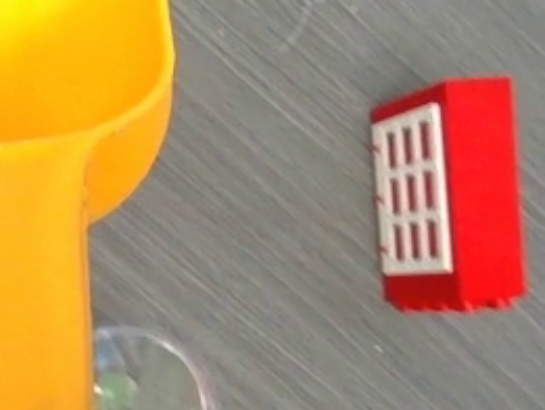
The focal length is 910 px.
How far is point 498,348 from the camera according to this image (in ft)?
1.642

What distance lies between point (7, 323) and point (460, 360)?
397 millimetres

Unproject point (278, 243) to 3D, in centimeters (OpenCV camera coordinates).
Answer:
(0.2, 1.9, 45.8)

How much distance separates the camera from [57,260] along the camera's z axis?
12.8 cm

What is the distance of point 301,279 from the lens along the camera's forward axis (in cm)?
46.1

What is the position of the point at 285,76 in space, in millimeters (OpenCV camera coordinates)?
(3, -62, 467)

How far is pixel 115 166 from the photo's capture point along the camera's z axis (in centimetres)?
15.4

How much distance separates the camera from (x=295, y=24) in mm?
472

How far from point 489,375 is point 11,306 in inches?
16.07

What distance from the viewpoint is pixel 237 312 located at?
0.446 m

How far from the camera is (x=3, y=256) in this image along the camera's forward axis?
0.415 ft

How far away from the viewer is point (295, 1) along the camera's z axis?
47.3cm

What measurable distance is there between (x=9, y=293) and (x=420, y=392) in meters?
0.383

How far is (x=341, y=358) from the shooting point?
1.527ft

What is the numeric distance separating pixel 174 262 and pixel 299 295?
0.066 metres

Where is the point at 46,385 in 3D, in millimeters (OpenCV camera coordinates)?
(-30, 24, 117)
